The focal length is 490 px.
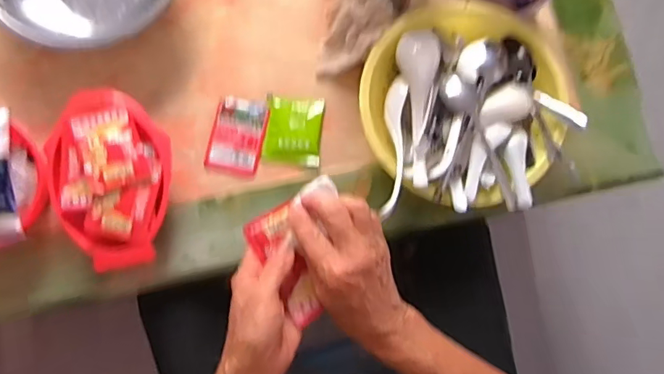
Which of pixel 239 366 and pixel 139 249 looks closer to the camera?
pixel 239 366

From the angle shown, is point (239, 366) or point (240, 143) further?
point (240, 143)

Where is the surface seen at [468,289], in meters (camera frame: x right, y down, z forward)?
(0.193, 0.146, 0.702)

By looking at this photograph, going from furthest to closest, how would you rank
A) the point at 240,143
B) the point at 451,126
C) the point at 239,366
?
the point at 240,143, the point at 451,126, the point at 239,366

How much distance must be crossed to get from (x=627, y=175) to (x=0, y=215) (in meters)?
0.784

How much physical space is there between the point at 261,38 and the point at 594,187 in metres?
0.497

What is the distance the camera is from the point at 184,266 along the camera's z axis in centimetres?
63.2

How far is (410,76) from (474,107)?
8.6 centimetres

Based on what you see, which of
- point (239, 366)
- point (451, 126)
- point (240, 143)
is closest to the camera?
point (239, 366)

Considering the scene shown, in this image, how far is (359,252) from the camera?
0.392 meters

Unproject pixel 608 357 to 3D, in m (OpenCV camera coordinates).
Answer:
(0.934, 0.576, 1.670)

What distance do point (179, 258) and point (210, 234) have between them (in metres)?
0.049

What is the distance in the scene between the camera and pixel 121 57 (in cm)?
70.4

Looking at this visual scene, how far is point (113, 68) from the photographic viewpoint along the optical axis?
706 millimetres

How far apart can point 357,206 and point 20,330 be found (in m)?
1.576

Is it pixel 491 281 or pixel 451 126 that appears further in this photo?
pixel 491 281

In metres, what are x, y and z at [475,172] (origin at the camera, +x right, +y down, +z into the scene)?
(0.172, -0.017, 0.593)

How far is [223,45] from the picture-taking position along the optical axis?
0.693 m

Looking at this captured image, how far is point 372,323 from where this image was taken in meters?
0.398

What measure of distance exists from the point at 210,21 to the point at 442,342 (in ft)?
1.732

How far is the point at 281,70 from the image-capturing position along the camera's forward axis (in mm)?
688

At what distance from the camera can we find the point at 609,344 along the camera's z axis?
1.661 m

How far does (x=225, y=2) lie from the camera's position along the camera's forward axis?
27.42 inches
